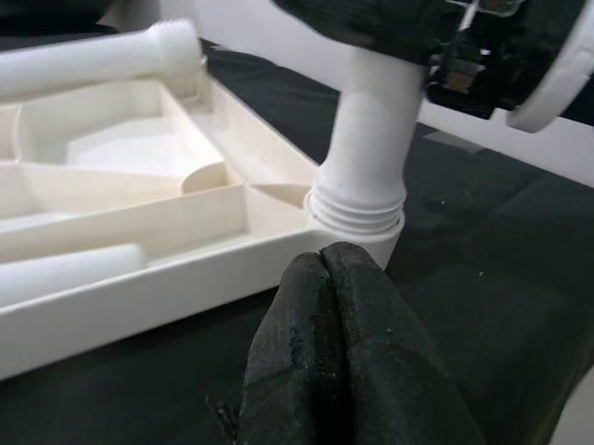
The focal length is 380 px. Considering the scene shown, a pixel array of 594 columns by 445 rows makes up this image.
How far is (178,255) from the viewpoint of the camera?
227 millimetres

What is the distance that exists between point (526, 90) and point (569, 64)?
1.4cm

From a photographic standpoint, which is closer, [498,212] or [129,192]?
[129,192]

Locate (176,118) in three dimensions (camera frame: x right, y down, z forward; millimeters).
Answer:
(-112, -96, 338)

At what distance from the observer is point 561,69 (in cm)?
11.8

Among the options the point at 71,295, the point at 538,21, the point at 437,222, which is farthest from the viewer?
the point at 437,222

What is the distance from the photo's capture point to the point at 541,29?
4.56 inches

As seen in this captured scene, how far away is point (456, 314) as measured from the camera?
211 mm

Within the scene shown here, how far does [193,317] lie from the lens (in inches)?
7.65

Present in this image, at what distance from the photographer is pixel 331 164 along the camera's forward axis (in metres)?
0.189

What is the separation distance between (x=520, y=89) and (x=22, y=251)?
0.231m

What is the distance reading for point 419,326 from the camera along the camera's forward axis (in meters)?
0.068

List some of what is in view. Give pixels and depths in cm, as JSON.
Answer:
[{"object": "black cloth", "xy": [483, 279], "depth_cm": 23.6}, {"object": "upright table leg", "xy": [364, 177], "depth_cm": 18.3}, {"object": "white tray", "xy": [140, 288], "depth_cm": 16.3}]

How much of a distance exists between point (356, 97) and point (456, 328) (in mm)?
134

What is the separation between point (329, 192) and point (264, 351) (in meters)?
0.131

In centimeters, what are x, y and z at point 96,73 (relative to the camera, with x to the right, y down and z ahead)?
(-19.4, -14.2, 35.1)

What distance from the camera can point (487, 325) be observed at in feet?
0.679

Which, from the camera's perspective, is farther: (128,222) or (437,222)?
(437,222)
